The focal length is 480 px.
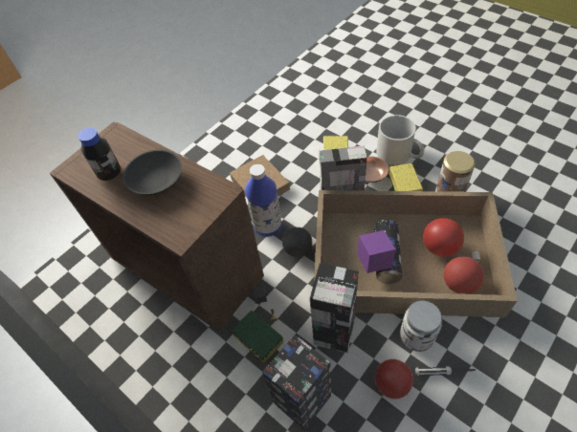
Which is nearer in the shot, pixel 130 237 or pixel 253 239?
pixel 253 239

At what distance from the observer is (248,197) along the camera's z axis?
0.998 m

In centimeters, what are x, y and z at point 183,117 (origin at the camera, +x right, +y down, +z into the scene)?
(-59.2, -55.7, 267.7)

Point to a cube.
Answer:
(375, 251)

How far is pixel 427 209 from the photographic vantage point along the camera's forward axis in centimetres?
108.1

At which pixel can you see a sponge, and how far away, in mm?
[405,178], 1125 mm

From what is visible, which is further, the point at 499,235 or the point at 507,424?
the point at 499,235

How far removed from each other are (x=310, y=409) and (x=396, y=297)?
0.263 meters

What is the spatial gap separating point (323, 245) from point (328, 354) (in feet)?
0.817

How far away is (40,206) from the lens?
2365mm

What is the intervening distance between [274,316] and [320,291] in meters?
0.220

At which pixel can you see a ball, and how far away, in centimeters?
(297, 242), 101.0 centimeters

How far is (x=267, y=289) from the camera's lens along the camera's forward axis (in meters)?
1.019

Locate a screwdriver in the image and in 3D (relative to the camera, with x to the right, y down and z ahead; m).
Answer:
(437, 371), at (0.276, 0.287, 0.875)

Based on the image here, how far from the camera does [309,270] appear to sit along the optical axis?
1037 mm

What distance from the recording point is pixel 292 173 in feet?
3.957

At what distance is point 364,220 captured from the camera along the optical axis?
1.101 metres

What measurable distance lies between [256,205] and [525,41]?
1.050 meters

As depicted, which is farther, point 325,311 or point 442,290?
point 442,290

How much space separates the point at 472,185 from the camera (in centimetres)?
113.9

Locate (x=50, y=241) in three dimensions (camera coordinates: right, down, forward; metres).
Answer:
(-1.112, 0.118, 2.236)
